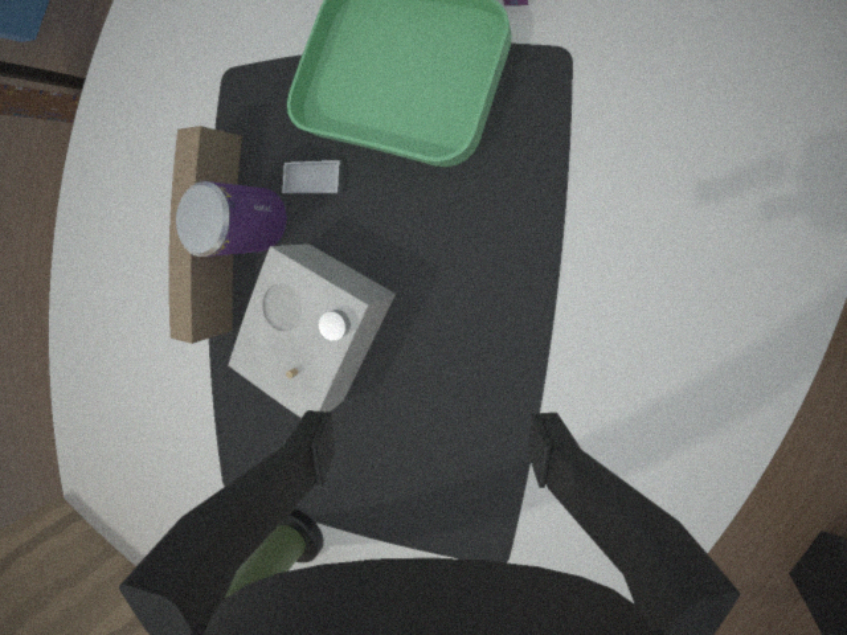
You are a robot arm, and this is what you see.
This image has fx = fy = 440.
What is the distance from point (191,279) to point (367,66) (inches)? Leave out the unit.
11.8
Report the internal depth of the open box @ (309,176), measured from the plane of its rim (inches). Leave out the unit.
0.4
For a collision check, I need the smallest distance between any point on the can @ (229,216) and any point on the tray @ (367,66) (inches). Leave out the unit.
3.1
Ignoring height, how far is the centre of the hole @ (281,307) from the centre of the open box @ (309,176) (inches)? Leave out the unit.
5.2
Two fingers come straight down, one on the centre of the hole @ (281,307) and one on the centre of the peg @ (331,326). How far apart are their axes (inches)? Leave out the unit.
2.4
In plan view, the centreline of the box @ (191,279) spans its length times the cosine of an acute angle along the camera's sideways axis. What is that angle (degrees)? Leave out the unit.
85
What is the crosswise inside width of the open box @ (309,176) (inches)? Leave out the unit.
1.2
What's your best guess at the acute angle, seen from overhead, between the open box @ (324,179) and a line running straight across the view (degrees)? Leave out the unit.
4
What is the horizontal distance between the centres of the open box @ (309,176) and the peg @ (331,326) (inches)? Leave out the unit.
6.2
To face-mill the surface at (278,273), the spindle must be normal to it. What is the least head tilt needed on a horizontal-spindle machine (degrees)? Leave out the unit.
90
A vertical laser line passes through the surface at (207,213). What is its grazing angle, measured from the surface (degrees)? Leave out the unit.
90
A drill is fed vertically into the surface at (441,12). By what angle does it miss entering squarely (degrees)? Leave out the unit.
0
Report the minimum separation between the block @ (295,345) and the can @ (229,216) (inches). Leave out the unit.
1.3
